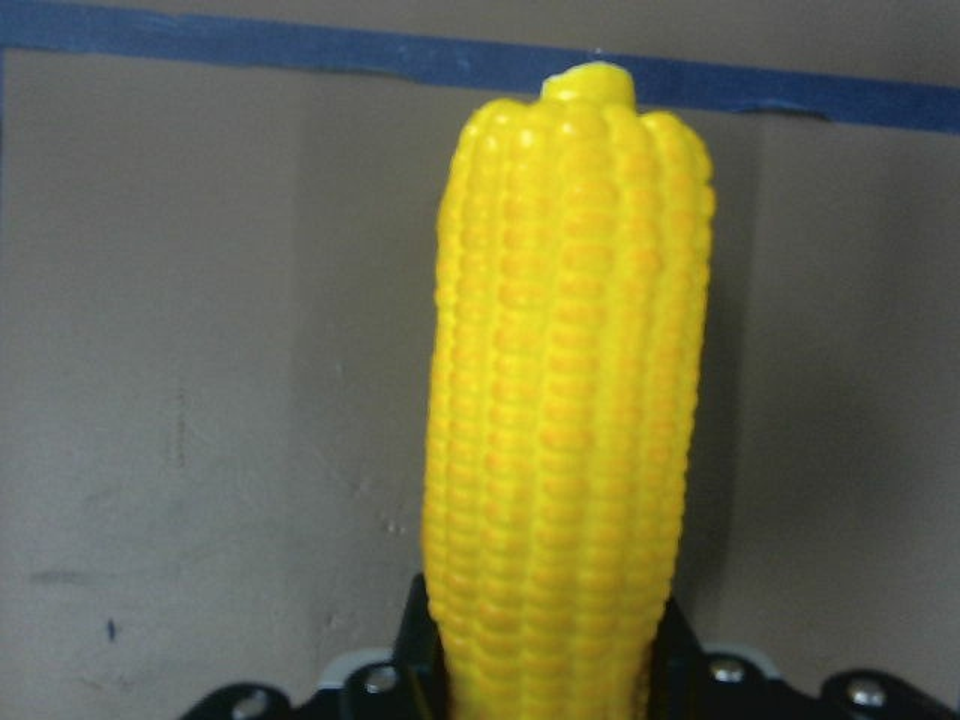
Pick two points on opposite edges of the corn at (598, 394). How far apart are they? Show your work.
Real size ≈ 4.4 cm
Endpoints: (432, 386), (695, 400)
Size in pixels = sqrt((695 - 432)^2 + (400 - 386)^2) = 263 px
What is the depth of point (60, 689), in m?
0.159
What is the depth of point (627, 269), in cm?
10.7
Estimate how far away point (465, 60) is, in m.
0.147
